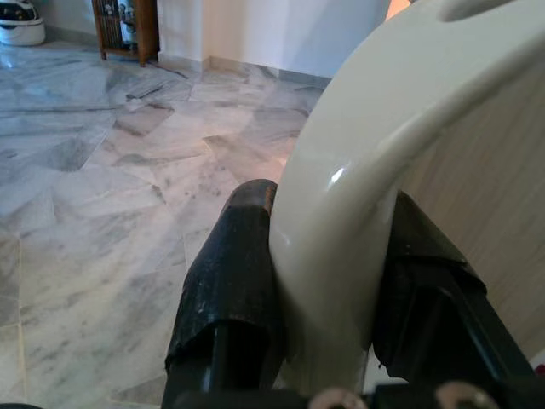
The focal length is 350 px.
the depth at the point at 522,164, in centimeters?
About 53.3 centimeters.
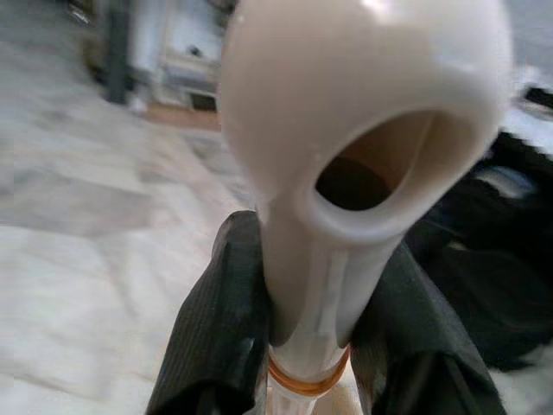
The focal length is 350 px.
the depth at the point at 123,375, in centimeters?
About 81.5 centimeters.
